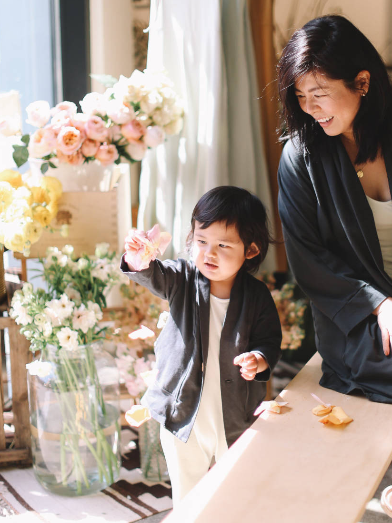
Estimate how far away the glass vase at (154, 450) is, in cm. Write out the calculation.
Opposite edges: (146, 422), (156, 482)
Actual size: about 18.4 cm
Size in pixels = sqrt((156 - 146)^2 + (482 - 422)^2) = 61 px
Focal length: about 680 px
Distance = focal length * actual size / size in pixels = 680 * 18.4 / 61 = 205.1 cm
